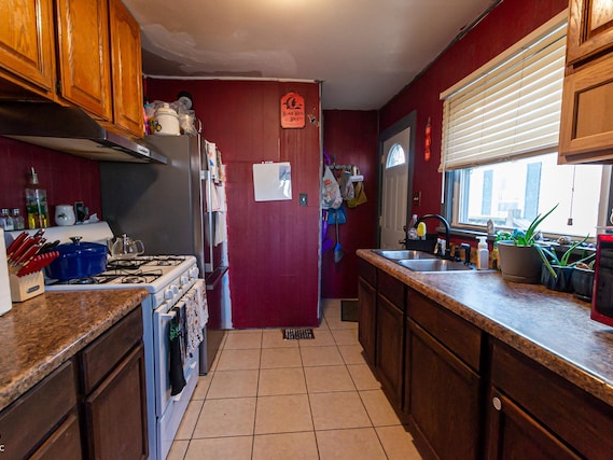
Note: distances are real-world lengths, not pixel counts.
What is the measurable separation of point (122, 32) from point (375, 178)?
281 centimetres

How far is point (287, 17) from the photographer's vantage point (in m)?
1.78

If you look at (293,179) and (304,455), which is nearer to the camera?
(304,455)

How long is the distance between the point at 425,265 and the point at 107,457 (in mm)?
1905

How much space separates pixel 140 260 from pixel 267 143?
4.90ft

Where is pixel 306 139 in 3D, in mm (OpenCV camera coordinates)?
(-3, -849, 2710)

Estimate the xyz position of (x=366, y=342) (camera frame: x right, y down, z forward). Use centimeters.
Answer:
(44, 83, 215)

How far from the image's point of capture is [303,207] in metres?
2.79

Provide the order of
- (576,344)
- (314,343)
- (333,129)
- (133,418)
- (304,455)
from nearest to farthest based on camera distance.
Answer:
(576,344), (133,418), (304,455), (314,343), (333,129)

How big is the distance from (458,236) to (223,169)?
2034 millimetres

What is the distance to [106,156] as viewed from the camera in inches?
69.3

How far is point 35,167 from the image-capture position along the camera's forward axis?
56.5 inches

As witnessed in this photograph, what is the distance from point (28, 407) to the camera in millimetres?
630

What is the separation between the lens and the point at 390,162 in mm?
3277

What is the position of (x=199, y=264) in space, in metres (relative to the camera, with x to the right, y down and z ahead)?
(-0.75, 0.24, 2.00)

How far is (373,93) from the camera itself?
3.01 meters

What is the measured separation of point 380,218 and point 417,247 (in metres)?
1.38

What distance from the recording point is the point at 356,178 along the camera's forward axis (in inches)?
137

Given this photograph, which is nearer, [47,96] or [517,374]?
[517,374]

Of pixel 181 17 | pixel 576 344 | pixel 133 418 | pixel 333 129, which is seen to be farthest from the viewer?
pixel 333 129

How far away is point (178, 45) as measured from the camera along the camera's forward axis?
2.08 m

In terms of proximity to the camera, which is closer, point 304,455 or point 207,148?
point 304,455

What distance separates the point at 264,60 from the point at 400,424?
2697 mm
